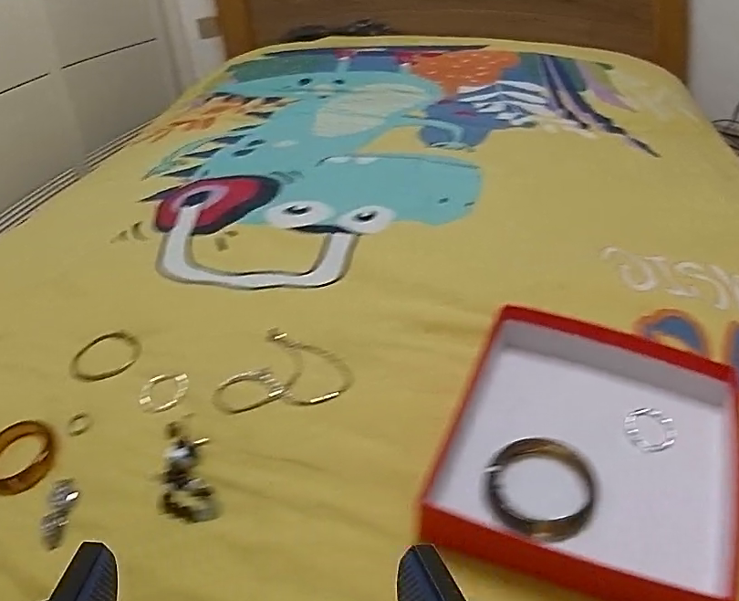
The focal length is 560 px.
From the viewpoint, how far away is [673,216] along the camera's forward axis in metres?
0.715

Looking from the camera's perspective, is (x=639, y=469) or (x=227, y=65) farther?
(x=227, y=65)

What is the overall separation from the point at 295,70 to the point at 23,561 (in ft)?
4.687

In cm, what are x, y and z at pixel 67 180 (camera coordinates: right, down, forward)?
(-84.7, -38.4, 144.9)

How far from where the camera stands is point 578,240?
2.067ft

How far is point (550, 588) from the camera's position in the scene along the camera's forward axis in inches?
11.10

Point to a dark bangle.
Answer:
(542, 529)

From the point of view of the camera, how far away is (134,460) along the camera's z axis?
383 millimetres

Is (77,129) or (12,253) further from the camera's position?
(77,129)

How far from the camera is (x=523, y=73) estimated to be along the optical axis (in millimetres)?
1319

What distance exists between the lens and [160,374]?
1.520 feet

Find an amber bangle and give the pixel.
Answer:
[14,485]

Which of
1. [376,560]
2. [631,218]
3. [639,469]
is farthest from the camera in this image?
[631,218]

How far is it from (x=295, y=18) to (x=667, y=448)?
5.963 feet

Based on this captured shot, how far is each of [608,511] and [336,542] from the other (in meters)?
0.178

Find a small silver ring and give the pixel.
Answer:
(632, 425)

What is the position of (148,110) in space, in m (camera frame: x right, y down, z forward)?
(-0.751, -0.714, 1.839)

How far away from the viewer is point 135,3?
1.711m

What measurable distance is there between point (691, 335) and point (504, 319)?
7.71 inches

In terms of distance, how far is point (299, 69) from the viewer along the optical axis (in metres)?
1.470
